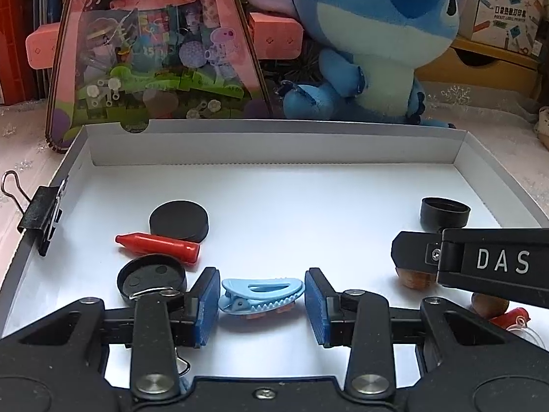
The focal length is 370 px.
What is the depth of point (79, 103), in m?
0.251
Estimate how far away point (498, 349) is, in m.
0.062
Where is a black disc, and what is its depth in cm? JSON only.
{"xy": [179, 219], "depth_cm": 20.4}
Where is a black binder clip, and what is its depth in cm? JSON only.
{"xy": [41, 213], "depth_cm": 15.9}
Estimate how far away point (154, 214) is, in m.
0.205
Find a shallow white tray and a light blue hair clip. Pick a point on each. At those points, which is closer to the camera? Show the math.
Shallow white tray: at (267, 146), depth ~ 26.0 cm
Light blue hair clip: at (260, 297), depth ~ 15.0 cm
Comparison: 15.0 < 26.0
Closer to the camera: light blue hair clip
